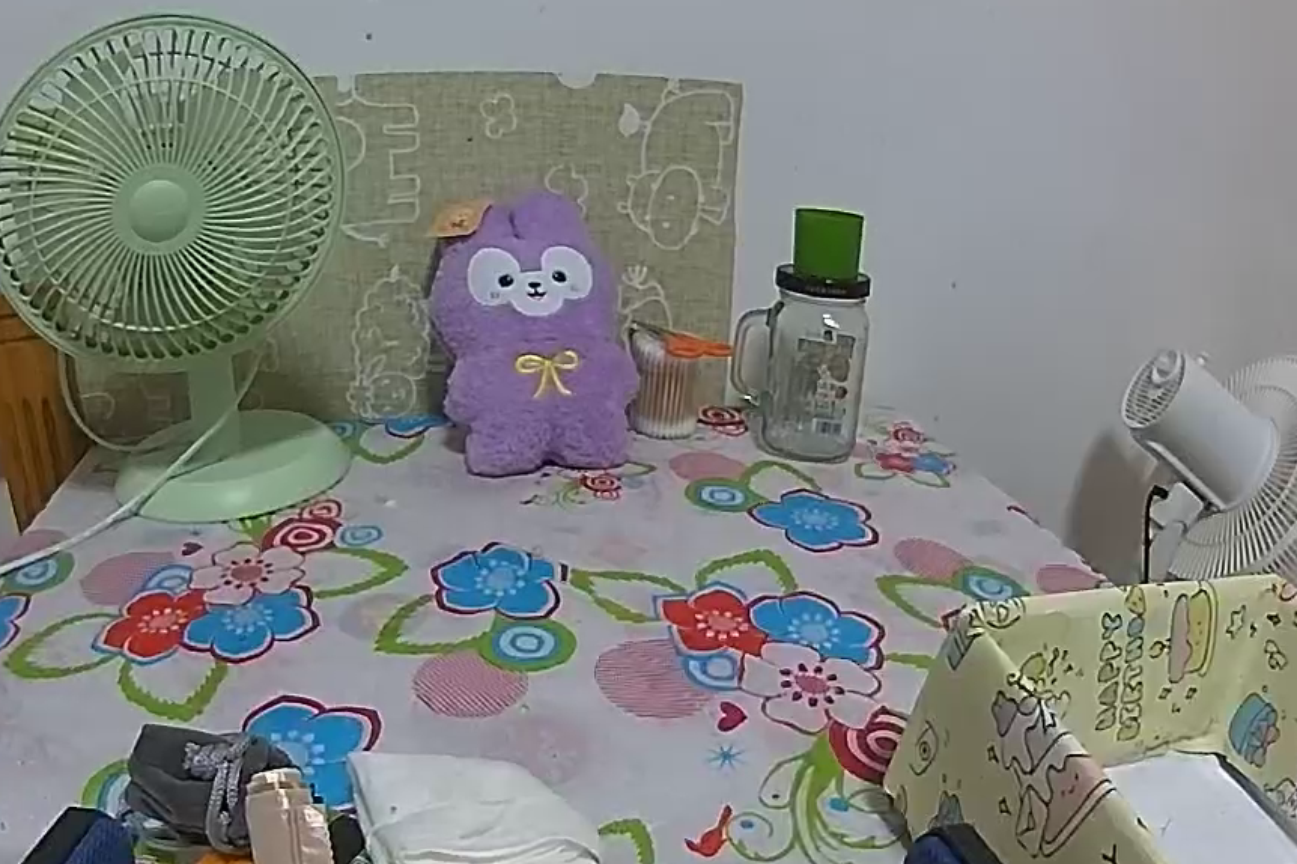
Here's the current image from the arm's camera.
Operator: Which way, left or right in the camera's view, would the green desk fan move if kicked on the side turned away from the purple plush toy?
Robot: right
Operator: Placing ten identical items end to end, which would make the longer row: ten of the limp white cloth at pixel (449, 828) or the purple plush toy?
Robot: the purple plush toy
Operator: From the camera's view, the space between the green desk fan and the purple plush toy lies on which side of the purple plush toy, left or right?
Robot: left
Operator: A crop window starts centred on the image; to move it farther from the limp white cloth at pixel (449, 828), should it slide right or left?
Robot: right
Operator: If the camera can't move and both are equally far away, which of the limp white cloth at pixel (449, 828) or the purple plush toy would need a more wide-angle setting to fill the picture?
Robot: the purple plush toy
